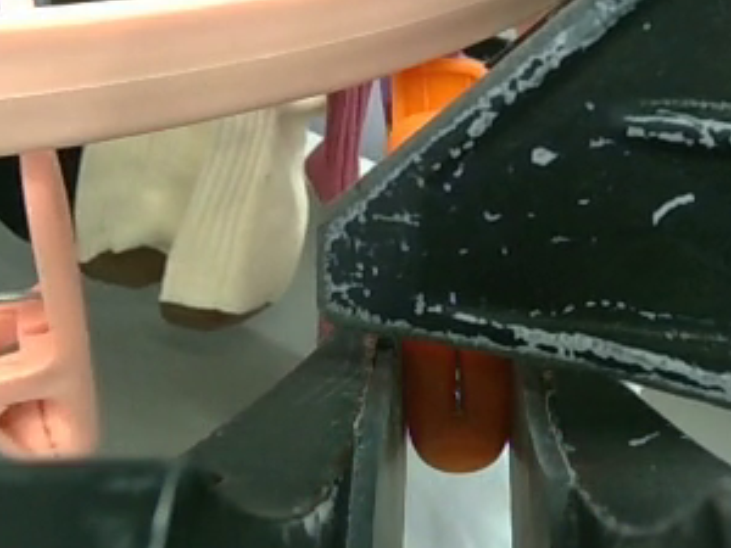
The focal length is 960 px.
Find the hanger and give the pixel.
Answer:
(152, 40)

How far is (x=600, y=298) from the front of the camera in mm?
88

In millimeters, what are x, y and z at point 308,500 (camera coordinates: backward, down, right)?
(-68, 15, -4)

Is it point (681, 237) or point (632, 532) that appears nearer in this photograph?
point (632, 532)

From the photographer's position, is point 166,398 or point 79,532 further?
point 166,398

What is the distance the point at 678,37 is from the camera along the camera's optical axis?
3.04 inches

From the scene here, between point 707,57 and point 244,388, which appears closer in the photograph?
point 707,57

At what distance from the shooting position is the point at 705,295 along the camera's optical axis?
0.273ft

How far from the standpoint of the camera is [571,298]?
0.089 meters

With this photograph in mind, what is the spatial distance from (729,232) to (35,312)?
9.0 centimetres

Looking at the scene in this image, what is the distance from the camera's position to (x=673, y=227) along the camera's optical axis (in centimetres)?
8.2

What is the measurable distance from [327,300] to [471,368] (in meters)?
0.025

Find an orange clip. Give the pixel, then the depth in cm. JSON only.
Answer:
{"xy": [459, 407], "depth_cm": 11.5}

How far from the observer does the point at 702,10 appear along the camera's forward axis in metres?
0.076

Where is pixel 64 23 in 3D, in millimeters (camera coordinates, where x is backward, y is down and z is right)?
(-98, -26, -31)

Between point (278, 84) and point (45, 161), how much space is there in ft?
0.090

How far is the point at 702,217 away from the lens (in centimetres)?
8.1

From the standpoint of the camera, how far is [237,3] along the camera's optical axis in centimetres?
10.4
